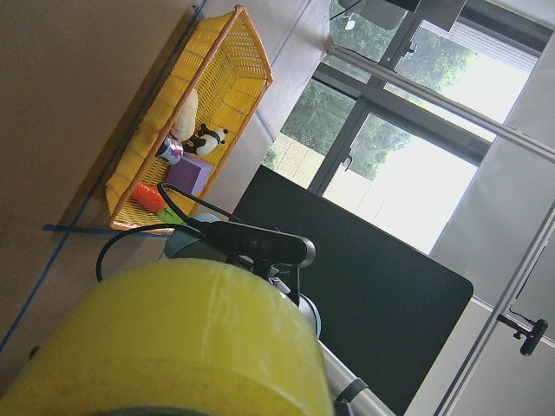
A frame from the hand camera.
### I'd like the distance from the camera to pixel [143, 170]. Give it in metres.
Pixel [143, 170] lies at roughly 0.606 metres from the camera.

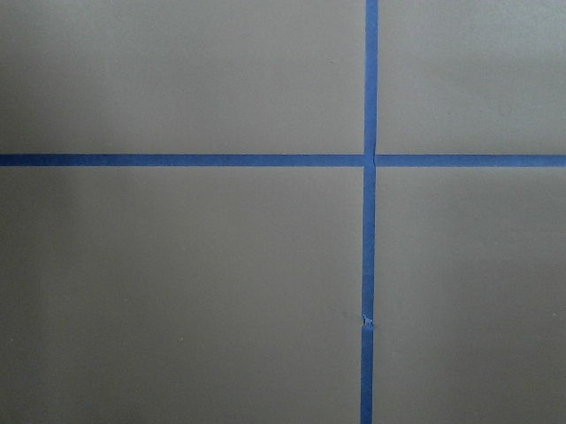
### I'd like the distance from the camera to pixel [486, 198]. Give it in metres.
Pixel [486, 198] lies at roughly 0.334 metres from the camera.

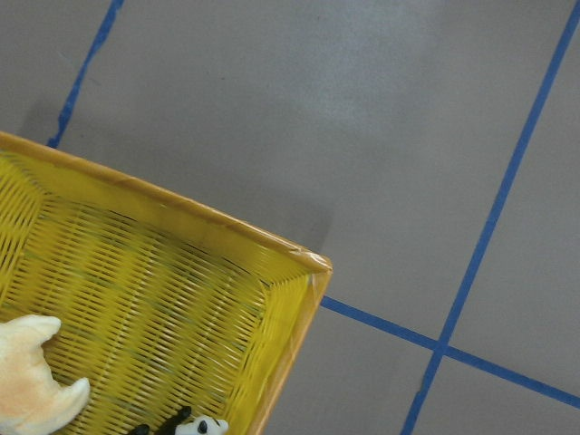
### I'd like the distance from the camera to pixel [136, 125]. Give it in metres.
Pixel [136, 125] lies at roughly 0.382 metres from the camera.

